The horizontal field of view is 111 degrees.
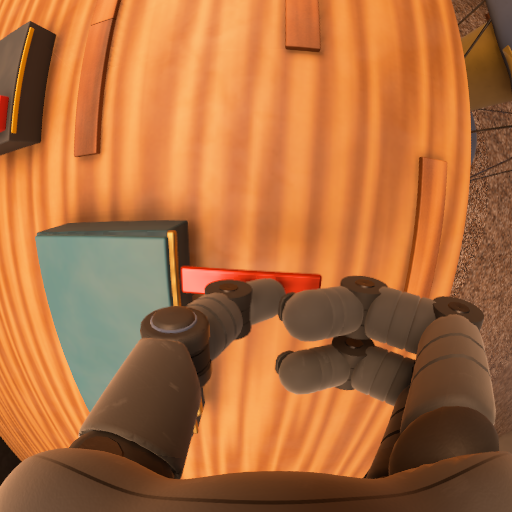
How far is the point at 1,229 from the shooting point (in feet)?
0.773

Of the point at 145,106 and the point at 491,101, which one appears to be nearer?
the point at 145,106

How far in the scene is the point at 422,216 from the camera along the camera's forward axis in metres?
0.204

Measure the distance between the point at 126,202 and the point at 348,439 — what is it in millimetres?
411

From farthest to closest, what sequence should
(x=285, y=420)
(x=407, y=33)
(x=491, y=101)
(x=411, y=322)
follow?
(x=491, y=101)
(x=285, y=420)
(x=407, y=33)
(x=411, y=322)

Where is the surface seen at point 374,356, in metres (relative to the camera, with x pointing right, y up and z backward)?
(0.052, -0.044, -0.102)

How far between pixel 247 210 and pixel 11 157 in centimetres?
30.5

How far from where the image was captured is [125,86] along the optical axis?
0.189 metres

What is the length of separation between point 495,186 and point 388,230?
150.4 centimetres

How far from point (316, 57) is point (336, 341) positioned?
0.721 ft

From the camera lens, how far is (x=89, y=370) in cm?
21.0

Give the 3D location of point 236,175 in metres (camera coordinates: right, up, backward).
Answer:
(-0.016, 0.067, -0.211)

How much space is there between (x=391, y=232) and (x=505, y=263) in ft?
5.589

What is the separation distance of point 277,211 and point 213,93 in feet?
0.382

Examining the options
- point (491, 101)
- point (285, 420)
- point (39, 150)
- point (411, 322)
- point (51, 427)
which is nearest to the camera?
point (411, 322)

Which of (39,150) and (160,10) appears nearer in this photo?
(160,10)

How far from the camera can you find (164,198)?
219 millimetres

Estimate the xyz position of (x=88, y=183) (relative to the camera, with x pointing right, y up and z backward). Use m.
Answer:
(-0.165, 0.071, -0.217)

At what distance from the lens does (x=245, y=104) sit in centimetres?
19.4

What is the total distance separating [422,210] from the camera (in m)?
0.202

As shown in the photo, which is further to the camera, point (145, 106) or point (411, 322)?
point (145, 106)

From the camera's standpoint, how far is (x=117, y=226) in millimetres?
195

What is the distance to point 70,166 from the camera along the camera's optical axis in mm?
212
